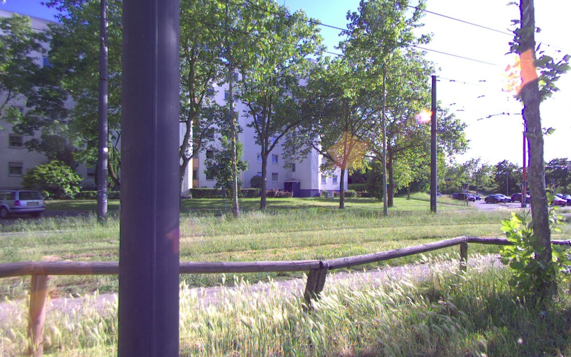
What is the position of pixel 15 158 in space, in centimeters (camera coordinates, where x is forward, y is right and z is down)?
(3486, -2758, -192)

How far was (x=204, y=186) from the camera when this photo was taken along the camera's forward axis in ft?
135

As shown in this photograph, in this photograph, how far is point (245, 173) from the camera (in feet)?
164

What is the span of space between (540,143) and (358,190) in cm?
5331

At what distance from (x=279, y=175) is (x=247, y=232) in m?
42.9

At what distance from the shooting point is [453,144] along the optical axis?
32469mm

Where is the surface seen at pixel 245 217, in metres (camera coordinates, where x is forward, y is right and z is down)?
(12.53, -1.48, 1.39)

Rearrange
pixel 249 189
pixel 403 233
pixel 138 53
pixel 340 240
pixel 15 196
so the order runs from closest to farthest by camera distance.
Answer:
1. pixel 138 53
2. pixel 340 240
3. pixel 403 233
4. pixel 15 196
5. pixel 249 189

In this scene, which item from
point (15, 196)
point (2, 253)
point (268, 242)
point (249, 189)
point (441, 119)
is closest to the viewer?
point (2, 253)

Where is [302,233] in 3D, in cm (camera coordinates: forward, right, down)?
(983, 50, 154)

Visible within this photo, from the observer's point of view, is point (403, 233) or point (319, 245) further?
point (403, 233)

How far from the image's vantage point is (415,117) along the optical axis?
26.8 m

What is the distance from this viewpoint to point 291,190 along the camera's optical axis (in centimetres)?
4851

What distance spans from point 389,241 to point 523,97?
515 centimetres

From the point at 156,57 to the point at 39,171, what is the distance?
123ft

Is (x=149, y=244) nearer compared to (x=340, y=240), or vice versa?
(x=149, y=244)

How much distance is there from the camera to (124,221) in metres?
10.6

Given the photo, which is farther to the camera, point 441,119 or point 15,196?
point 441,119

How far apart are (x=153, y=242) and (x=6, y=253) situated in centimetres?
265

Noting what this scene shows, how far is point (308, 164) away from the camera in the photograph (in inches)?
2037

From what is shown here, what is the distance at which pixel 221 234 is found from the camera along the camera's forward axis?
10239 millimetres

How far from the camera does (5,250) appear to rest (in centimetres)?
646

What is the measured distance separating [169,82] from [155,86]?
11 cm
